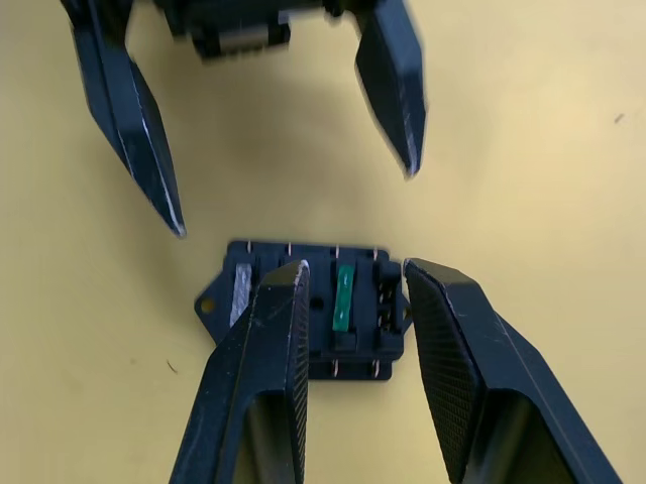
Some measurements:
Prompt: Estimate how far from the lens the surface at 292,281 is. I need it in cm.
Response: 8.0 centimeters.

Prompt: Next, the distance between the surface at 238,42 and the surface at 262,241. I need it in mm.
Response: 74 millimeters.

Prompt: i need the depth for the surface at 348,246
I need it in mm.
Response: 165 millimeters.

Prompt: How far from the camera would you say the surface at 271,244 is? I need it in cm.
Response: 15.9 centimeters.

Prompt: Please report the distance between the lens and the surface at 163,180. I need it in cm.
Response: 11.6 centimeters.

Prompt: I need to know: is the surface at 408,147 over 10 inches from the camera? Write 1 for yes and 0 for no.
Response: 0

